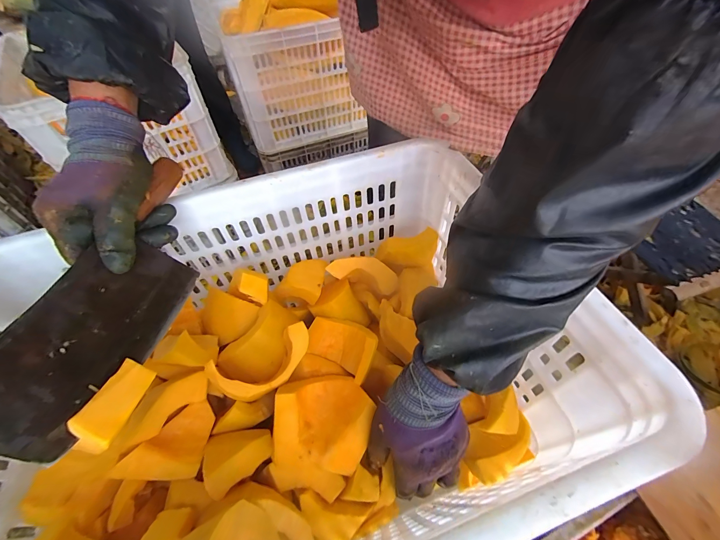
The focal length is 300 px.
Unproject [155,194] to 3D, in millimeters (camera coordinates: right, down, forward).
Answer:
(-202, -74, 301)

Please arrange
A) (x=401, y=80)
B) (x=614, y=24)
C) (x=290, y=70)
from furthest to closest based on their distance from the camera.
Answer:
(x=290, y=70) → (x=401, y=80) → (x=614, y=24)

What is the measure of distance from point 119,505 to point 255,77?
84.2 cm

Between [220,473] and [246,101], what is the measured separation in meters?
0.843

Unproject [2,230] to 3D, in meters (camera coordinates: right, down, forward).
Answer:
(-1.211, -0.134, 1.033)

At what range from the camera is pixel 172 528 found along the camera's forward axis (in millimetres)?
246

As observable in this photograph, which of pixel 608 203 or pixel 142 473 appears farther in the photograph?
pixel 142 473

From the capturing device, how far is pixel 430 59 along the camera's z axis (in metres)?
0.401

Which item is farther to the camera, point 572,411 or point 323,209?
point 323,209

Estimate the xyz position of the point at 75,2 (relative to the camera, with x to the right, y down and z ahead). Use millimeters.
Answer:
(-223, -210, 239)

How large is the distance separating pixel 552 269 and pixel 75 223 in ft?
1.179

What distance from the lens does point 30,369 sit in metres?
0.208

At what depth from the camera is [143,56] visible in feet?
0.910

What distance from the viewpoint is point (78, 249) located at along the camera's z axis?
253mm

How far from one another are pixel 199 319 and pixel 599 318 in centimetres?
43.4

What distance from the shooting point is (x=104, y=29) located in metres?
0.246

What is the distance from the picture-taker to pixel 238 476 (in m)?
0.283

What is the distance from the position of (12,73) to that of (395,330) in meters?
1.060

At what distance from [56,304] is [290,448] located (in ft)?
0.744

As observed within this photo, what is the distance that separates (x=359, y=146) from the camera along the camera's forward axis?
100.0 cm

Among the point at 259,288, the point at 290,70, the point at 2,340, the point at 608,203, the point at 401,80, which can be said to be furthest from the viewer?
the point at 290,70

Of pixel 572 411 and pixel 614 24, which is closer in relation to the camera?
pixel 614 24

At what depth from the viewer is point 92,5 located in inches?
9.62
